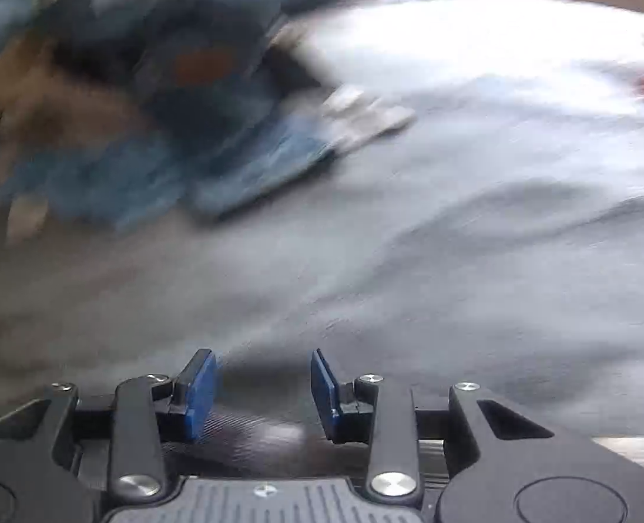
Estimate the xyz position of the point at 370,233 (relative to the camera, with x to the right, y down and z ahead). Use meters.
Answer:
(0.031, -0.018, 0.282)

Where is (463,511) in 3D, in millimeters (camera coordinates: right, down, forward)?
(22, 37, 57)

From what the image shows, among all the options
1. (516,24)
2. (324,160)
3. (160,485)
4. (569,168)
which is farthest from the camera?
(516,24)

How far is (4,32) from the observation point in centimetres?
54.1

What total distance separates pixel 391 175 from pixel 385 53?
38.6 centimetres

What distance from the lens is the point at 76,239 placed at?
352 millimetres

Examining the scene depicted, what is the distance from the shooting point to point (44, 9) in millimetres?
442

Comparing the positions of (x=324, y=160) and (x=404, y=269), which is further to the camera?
(x=324, y=160)

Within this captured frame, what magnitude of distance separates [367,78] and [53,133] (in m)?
0.406

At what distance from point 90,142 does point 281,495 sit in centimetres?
49.9

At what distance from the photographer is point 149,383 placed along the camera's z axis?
0.298 ft

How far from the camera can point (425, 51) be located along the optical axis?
59.8 cm

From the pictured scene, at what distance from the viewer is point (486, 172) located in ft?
1.043

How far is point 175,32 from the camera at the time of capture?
420mm

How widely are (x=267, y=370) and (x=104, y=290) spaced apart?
0.490ft

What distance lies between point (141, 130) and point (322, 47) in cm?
41.2

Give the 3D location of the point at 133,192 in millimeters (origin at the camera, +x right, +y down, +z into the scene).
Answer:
(-178, -66, 390)

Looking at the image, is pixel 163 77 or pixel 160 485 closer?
pixel 160 485

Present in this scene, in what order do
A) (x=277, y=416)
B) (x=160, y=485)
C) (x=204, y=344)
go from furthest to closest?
(x=204, y=344) → (x=277, y=416) → (x=160, y=485)

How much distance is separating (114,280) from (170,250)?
47 mm

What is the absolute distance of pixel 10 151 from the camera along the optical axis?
0.498 metres

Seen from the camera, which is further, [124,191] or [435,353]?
[124,191]

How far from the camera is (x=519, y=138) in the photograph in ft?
1.165
